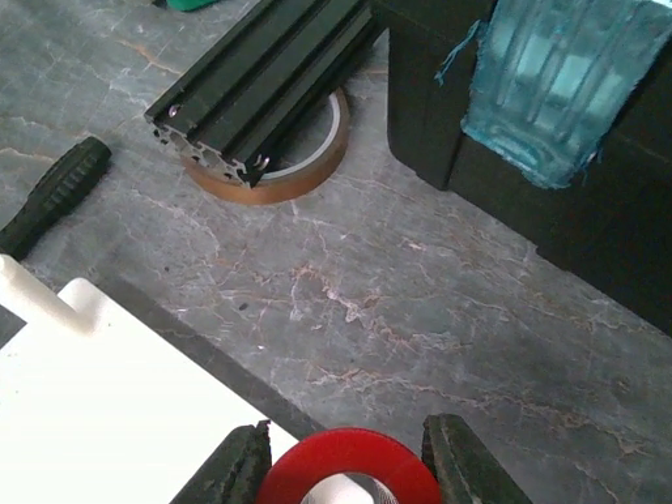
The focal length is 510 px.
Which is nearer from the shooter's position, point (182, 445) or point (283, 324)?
point (182, 445)

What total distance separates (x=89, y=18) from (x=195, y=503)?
1.129 feet

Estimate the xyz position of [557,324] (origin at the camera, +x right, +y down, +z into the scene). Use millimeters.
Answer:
(99, 33, 227)

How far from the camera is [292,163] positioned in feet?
0.828

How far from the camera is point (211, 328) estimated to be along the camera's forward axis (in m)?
0.226

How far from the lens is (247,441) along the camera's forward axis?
0.083 m

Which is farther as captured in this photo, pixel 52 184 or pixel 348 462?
pixel 52 184

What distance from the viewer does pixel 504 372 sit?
21.6 centimetres

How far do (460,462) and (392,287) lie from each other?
16.3cm

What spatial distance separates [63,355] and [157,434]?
5.3 centimetres

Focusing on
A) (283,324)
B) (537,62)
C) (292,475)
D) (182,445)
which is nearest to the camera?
(292,475)

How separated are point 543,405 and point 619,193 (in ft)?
0.300

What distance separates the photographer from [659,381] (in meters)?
0.215

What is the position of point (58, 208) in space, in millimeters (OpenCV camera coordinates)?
(-136, -21, 246)

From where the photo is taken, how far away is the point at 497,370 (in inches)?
8.54

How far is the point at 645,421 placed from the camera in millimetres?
207

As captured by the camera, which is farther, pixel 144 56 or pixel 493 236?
pixel 144 56

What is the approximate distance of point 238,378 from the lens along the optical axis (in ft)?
0.705

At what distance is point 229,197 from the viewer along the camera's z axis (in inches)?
10.03

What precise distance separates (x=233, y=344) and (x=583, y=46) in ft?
0.557

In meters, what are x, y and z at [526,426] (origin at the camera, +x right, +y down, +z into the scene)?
(0.078, 0.072, 0.206)

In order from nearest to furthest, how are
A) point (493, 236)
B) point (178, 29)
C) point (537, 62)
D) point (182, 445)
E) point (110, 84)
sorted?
point (537, 62)
point (182, 445)
point (493, 236)
point (110, 84)
point (178, 29)

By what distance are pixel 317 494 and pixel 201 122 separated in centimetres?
16.9
